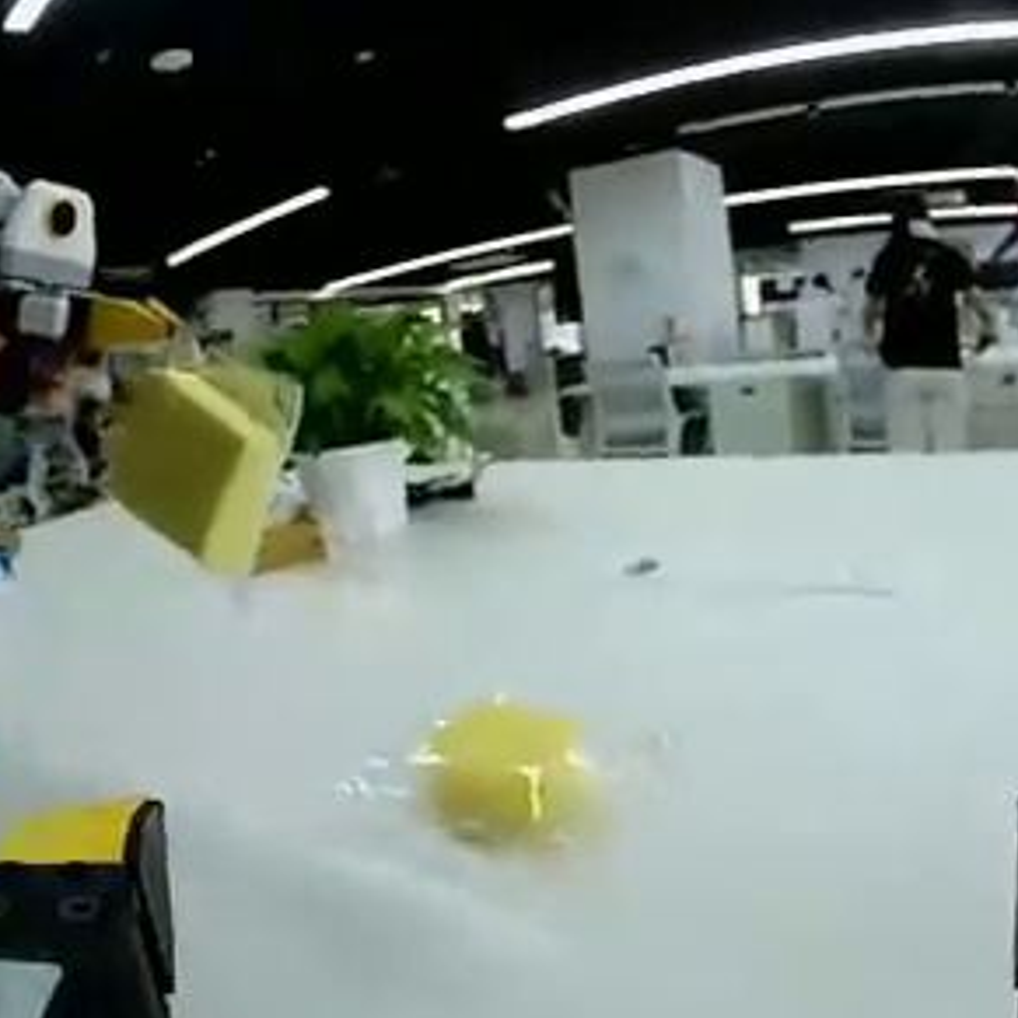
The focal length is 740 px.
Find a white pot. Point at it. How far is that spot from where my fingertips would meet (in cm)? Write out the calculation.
Where the fingertips would meet: at (651, 786), depth ≈ 12.8 cm
White pot: at (355, 488), depth ≈ 92.5 cm
Forward = object depth − fingertip depth = 92.5 − 12.8 = 79.7 cm
Right of the fingertips ≈ -31.5 cm
Down from the fingertips ≈ -5.1 cm
Straight-line distance = √(forward² + right² + down²) = √(79.7² + (-31.5)² + (-5.1)²) = 85.9 cm
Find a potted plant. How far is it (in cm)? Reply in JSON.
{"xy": [386, 383], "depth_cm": 91.9}
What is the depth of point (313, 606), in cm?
70.3
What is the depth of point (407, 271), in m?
5.784
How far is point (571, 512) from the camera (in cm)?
99.9
